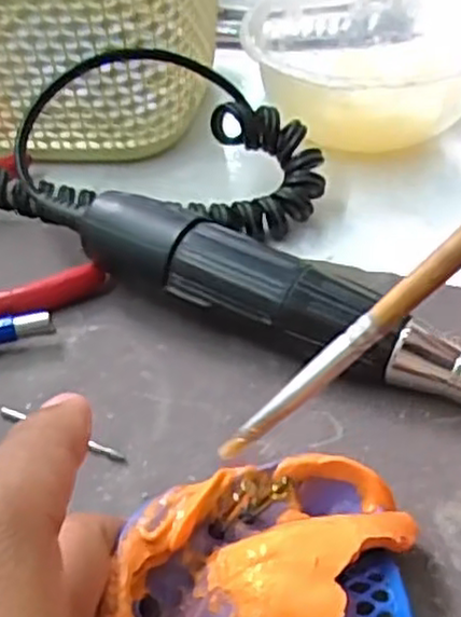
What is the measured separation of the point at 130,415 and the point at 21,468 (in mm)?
103

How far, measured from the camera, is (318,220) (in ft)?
0.94

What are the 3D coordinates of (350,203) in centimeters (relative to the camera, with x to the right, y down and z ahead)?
(4.4, -3.8, 29.1)

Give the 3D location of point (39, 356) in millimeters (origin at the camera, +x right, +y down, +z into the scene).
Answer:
(-60, 15, 234)

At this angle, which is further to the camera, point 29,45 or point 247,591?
point 29,45

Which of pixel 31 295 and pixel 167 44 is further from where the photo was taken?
pixel 167 44

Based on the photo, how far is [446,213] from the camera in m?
0.29

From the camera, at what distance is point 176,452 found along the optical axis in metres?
0.20

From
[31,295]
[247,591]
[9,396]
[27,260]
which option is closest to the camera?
[247,591]

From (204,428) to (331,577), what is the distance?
2.87 inches

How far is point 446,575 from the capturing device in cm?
17.3

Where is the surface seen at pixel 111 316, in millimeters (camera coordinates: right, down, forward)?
(-39, 3, 248)

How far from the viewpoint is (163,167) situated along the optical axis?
31.6 centimetres

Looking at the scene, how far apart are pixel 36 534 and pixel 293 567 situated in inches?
2.35

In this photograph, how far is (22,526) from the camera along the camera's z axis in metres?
0.10

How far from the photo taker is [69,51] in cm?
28.2

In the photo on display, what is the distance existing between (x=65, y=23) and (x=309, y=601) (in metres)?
0.22

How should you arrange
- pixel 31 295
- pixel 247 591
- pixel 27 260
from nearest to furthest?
pixel 247 591, pixel 31 295, pixel 27 260

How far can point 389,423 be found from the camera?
210mm

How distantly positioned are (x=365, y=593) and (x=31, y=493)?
0.08 m

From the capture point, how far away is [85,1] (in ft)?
0.88
